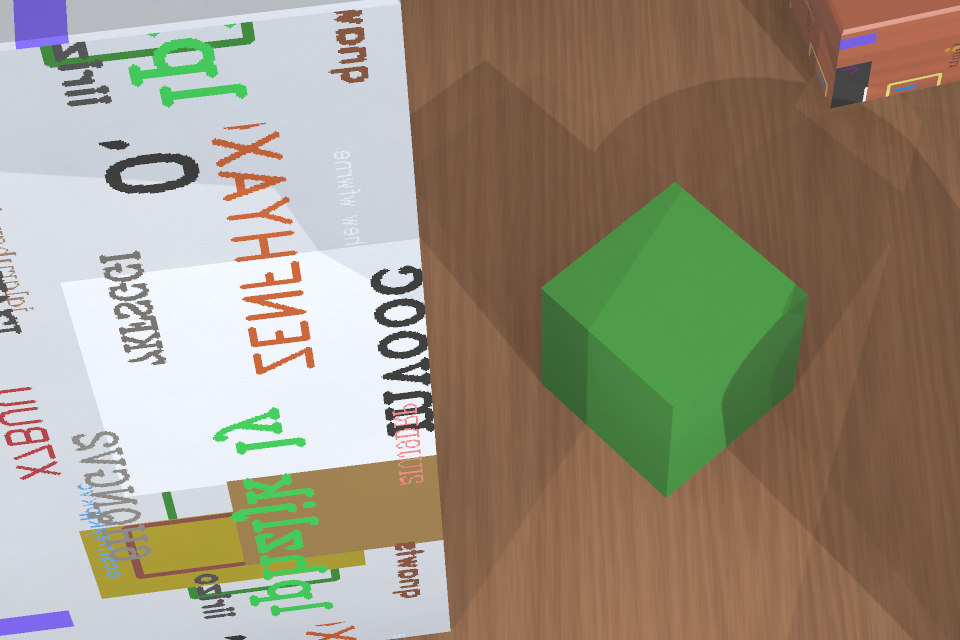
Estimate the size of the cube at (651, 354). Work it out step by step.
Physical span ≈ 5.4 cm
Edges: (587, 425), (751, 247)
Span in the image = √((751 − 587)² + (425 − 247)²) = 242 px
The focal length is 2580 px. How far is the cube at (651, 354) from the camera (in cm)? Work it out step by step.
Distance from the camera = focal length × physical span / span in the image = 2580 × 5.4 / 242 = 57.6 cm
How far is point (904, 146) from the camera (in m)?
0.60
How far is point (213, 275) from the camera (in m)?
0.41
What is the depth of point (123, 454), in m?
0.46
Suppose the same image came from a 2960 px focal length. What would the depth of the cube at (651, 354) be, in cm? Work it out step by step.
Distance from the camera = focal length × physical span / span in the image = 2960 × 5.4 / 242 = 66.0 cm
